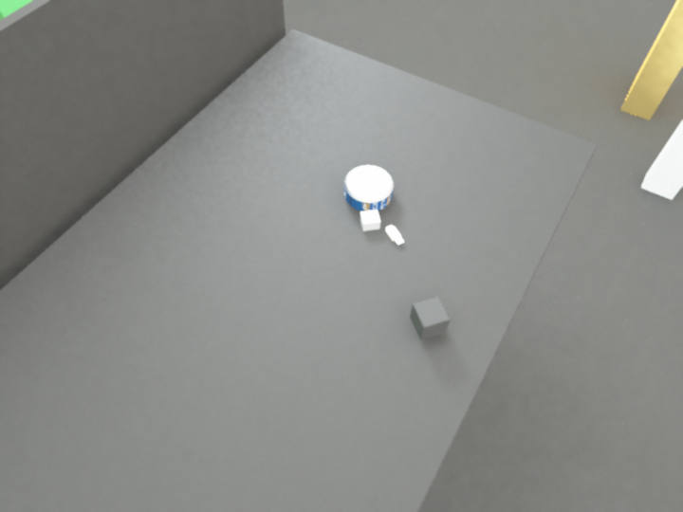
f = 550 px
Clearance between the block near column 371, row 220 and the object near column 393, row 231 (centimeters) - 1.1 cm
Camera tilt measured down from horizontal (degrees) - 56°
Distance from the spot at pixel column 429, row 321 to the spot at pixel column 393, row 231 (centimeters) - 19.4 cm
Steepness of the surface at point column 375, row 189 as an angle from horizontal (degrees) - 0°
